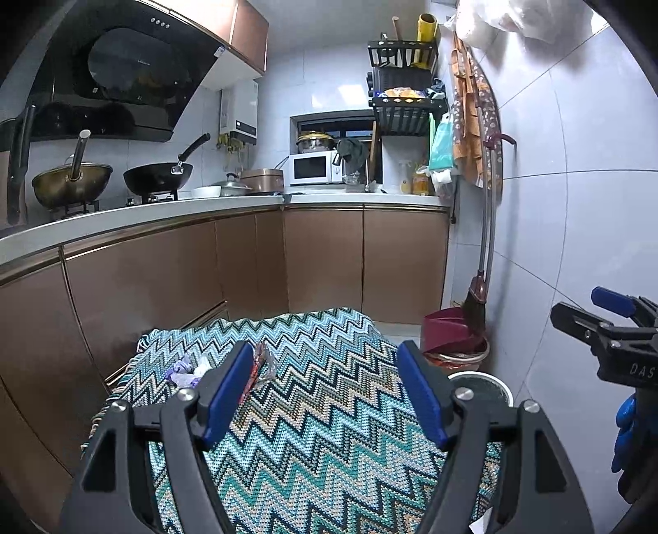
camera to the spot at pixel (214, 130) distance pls 143.1 cm
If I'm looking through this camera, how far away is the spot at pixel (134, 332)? 50.6 cm
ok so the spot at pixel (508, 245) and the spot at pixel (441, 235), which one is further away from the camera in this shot the spot at pixel (441, 235)
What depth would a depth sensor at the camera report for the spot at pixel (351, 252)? 136.3 cm
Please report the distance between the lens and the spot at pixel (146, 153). 94.3 cm
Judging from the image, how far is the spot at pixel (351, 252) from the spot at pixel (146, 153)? 125.1 cm
